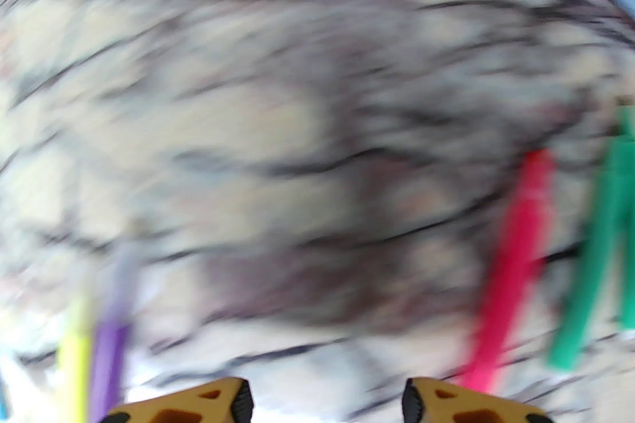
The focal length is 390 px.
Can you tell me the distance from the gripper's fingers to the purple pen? approx 4 inches
